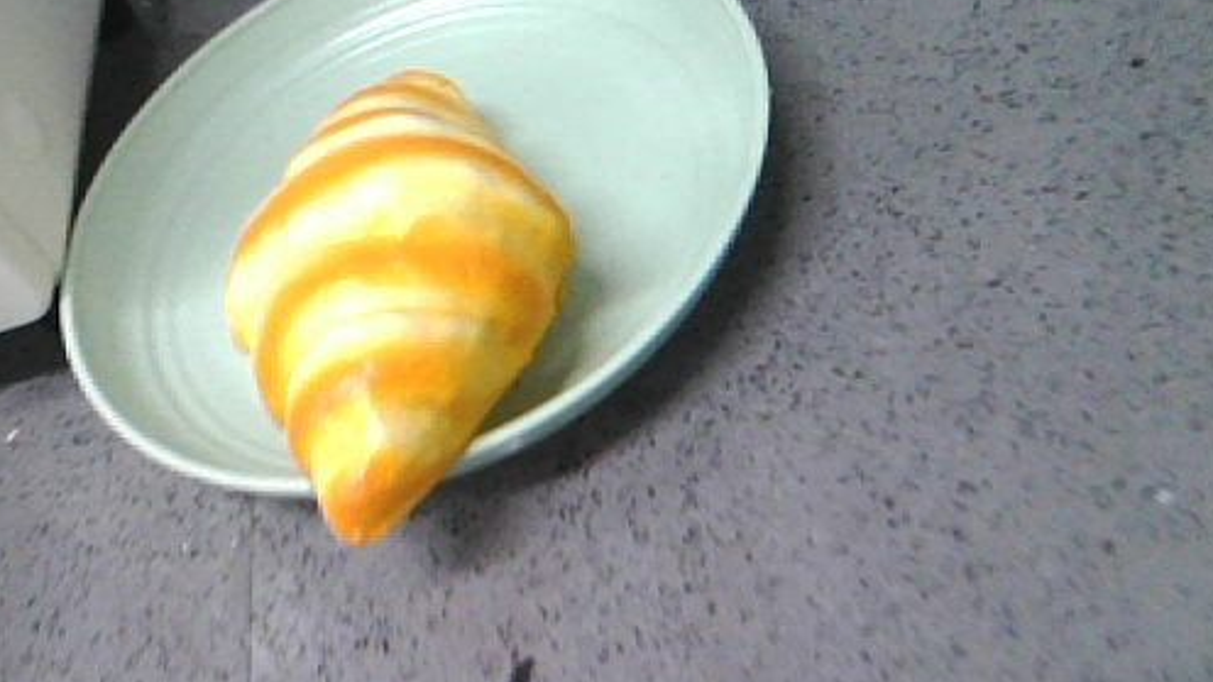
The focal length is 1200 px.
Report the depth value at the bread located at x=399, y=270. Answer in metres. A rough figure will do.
0.25 metres
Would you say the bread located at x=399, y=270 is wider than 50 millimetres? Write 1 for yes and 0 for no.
1
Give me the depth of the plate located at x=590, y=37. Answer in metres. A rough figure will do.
0.34 metres
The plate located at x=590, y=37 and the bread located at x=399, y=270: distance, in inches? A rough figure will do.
5 inches
